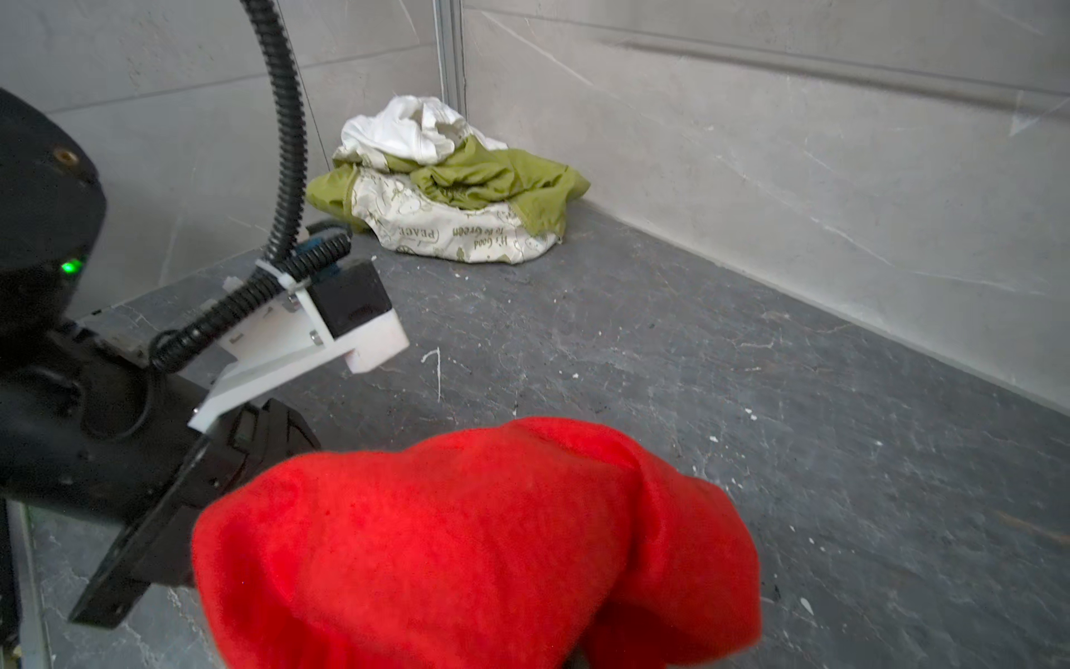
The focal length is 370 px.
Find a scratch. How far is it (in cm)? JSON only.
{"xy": [436, 352], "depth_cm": 41.6}
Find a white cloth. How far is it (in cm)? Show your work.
Location: (418, 226)
Edge pixels: (350, 199), (544, 252)
Size in the image = √((544 − 350)² + (252 − 199)²) = 201 px
Actual size ≈ 26.1 cm
Depth = focal length × actual size ÷ size in the image = 370 × 26.1 ÷ 201 = 48.0 cm
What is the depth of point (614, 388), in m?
0.382
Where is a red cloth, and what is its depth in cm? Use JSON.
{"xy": [521, 539], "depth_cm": 7.3}
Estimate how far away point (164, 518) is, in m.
0.126
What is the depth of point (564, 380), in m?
0.389
